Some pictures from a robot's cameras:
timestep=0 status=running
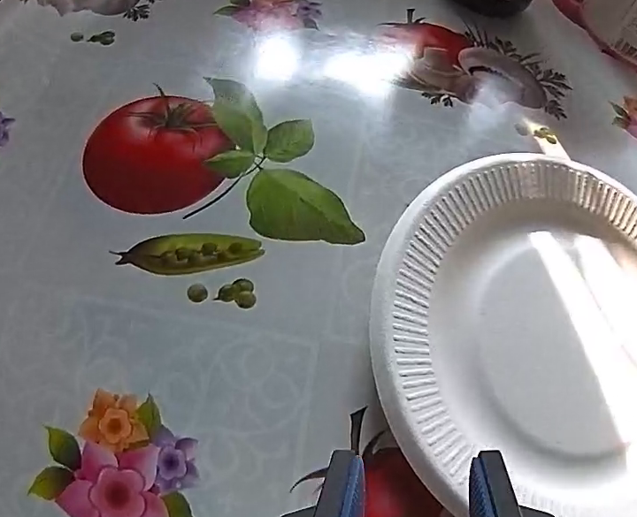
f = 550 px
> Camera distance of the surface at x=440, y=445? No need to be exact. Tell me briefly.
17 cm, roughly.
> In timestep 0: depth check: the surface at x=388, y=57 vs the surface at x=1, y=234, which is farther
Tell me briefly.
It's the surface at x=388, y=57.
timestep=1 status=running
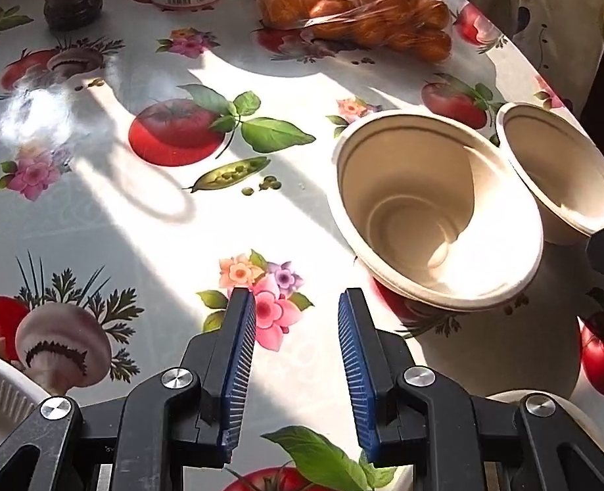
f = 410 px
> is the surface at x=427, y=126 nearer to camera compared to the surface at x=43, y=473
No
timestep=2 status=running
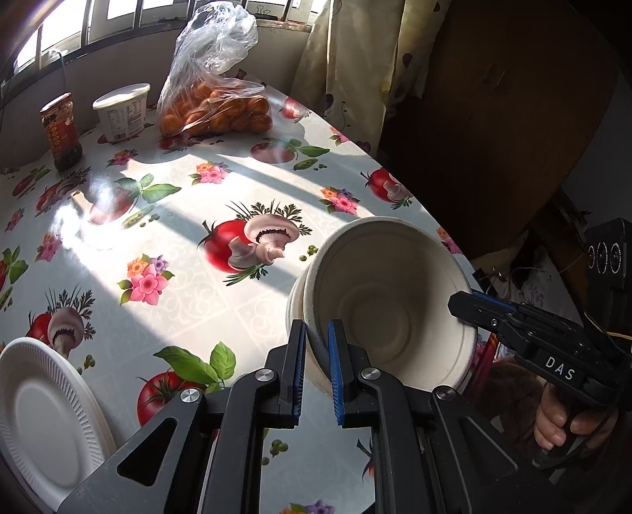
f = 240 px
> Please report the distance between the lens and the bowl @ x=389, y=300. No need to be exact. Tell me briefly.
I'd estimate 19 cm.
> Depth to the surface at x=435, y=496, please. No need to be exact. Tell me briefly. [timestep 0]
It's roughly 16 cm from the lens.
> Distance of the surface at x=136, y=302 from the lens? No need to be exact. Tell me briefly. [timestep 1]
20 cm.
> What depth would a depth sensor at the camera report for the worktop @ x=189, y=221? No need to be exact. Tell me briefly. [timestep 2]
Approximately 23 cm.
